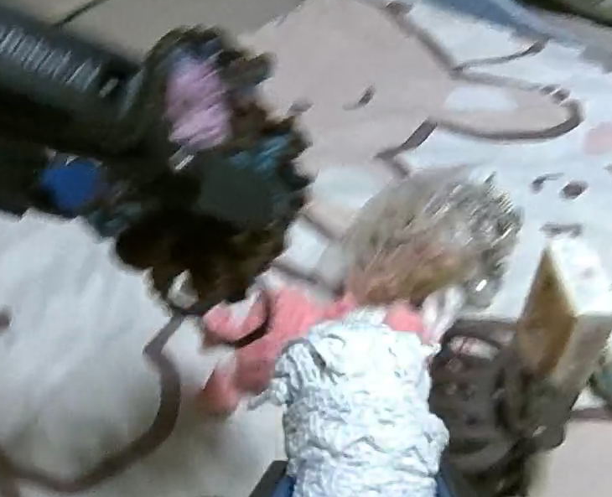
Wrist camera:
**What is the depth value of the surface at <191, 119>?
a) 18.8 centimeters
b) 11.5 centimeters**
a

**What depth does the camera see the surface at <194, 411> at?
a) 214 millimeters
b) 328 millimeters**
b

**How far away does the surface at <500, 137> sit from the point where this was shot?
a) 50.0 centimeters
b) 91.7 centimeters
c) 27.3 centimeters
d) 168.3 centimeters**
a

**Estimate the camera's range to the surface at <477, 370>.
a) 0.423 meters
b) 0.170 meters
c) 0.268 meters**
c

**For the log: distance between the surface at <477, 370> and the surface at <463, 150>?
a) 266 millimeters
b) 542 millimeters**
a

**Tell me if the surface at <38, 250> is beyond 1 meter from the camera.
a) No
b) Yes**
a

